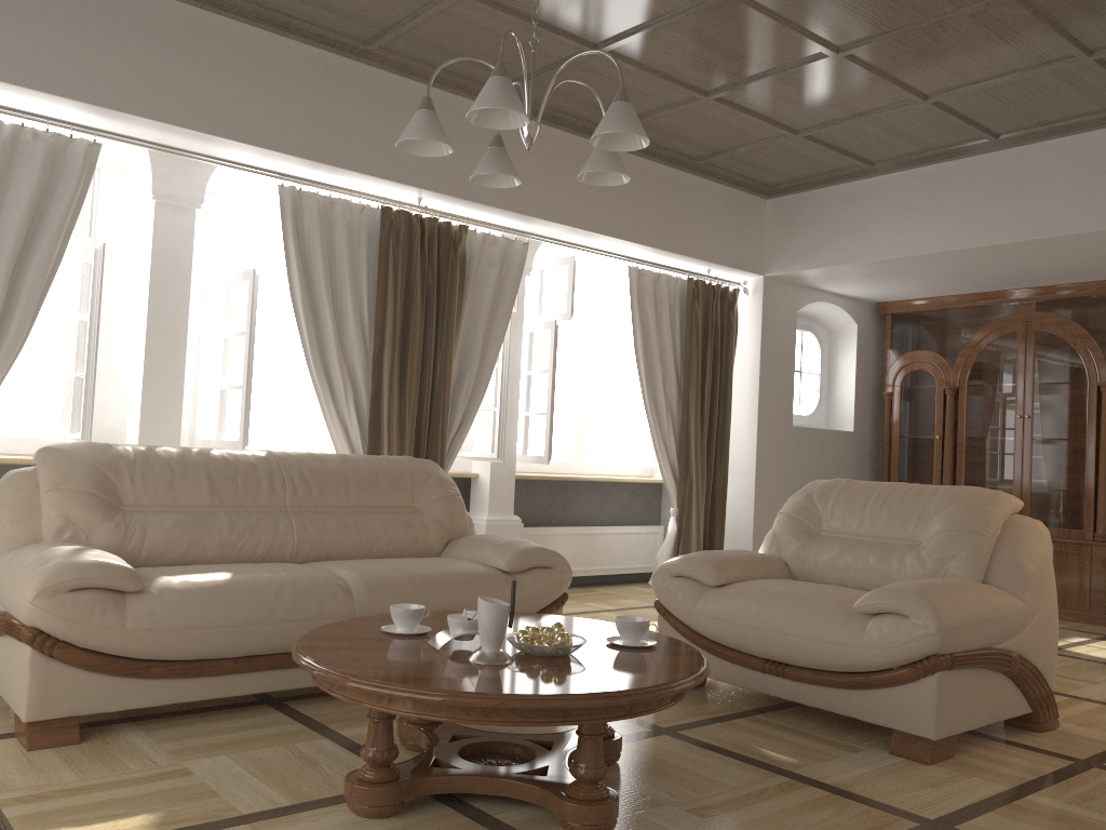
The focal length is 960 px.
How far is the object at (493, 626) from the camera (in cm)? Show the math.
Opposite edges: (497, 599), (488, 665)
True size ≈ 17.7 cm
Apparent size = √((497 - 488)² + (665 - 599)²) = 67 px
Distance = focal length × true size / apparent size = 960 × 17.7 / 67 = 253.6 cm
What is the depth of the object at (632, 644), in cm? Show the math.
Opposite edges: (606, 641), (657, 643)
True size ≈ 14.9 cm
Apparent size = √((657 - 606)² + (643 - 641)²) = 51 px
Distance = focal length × true size / apparent size = 960 × 14.9 / 51 = 280.5 cm
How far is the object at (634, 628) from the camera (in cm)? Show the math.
Opposite edges: (615, 624), (650, 624)
True size ≈ 10.2 cm
Apparent size = 650 - 615 = 35 px
Distance = focal length × true size / apparent size = 960 × 10.2 / 35 = 279.8 cm
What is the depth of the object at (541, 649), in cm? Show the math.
Opposite edges: (506, 640), (585, 642)
True size ≈ 22.0 cm
Apparent size = √((585 - 506)² + (642 - 640)²) = 79 px
Distance = focal length × true size / apparent size = 960 × 22.0 / 79 = 267.3 cm
